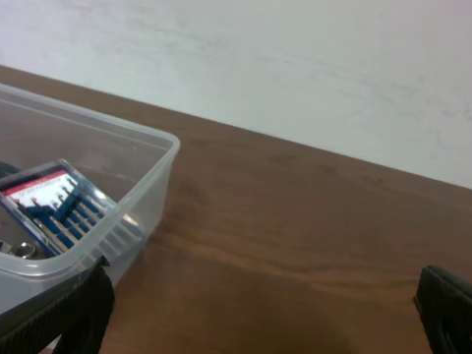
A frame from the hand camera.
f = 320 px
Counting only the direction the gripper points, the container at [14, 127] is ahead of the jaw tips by 0.252 metres.
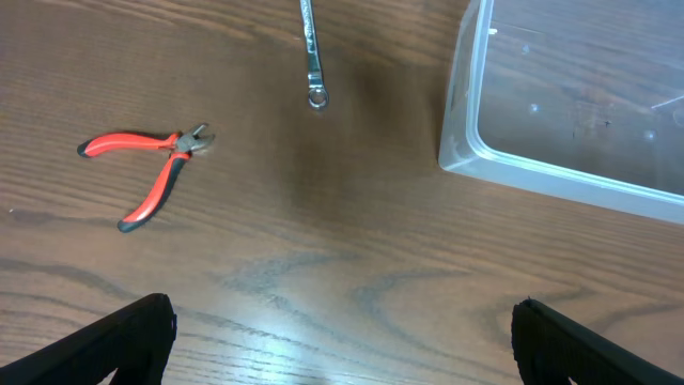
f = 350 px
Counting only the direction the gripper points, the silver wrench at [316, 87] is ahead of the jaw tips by 0.256 metres.
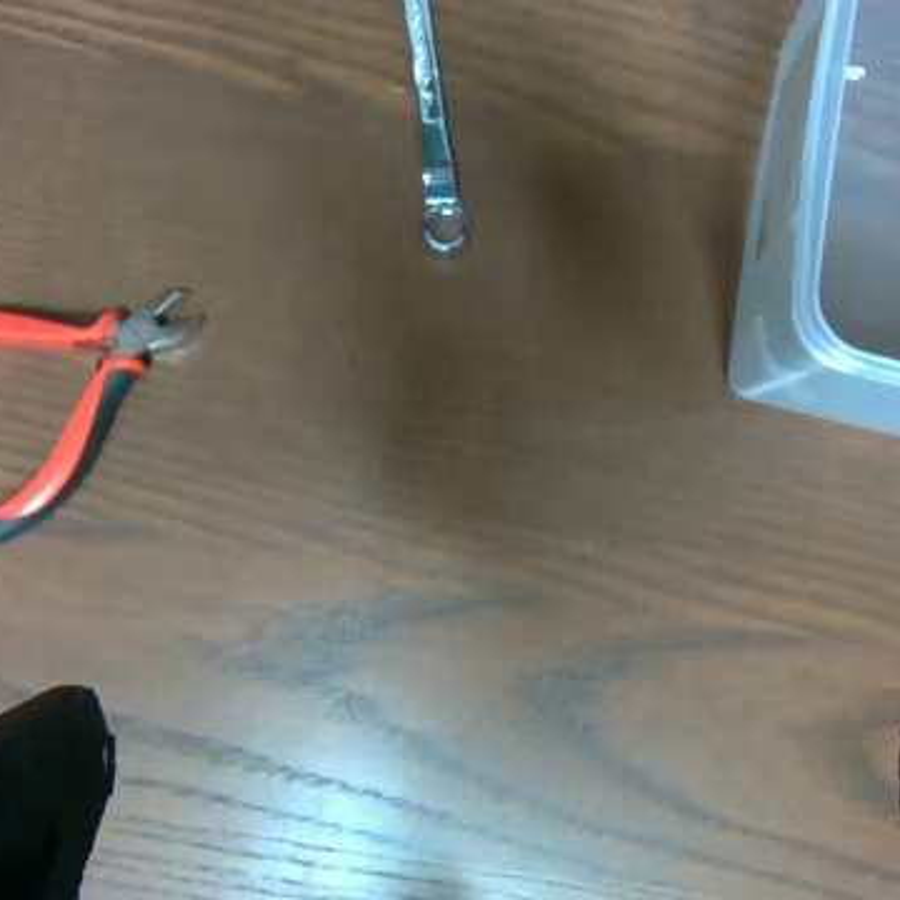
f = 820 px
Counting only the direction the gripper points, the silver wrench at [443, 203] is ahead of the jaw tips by 0.256 metres.
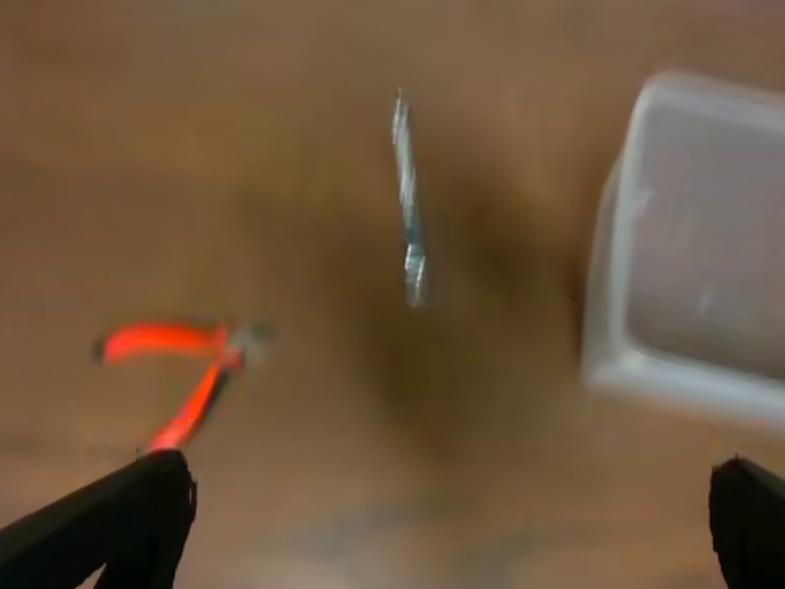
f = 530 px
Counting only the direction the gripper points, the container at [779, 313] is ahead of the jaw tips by 0.269 metres.
